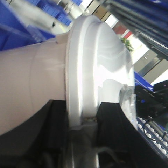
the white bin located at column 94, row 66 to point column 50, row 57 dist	3.7cm.
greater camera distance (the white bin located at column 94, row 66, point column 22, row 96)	Point column 22, row 96.
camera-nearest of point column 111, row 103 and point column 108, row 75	Point column 111, row 103.
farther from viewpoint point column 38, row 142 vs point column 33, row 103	Point column 33, row 103.
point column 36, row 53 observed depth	14.4cm.
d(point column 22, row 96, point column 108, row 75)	7.1cm.
